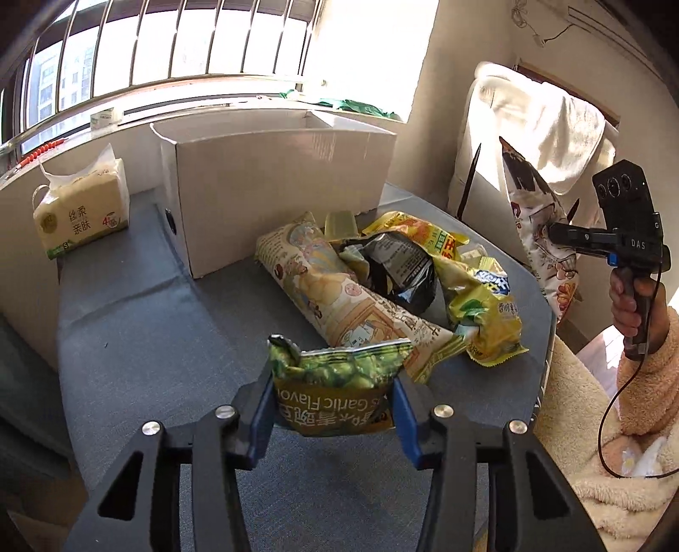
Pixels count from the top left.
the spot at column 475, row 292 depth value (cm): 18
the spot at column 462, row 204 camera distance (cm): 86
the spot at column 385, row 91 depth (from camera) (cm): 67
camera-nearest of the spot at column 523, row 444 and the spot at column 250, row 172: spot at column 523, row 444
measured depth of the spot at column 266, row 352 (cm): 17
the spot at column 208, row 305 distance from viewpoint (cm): 19
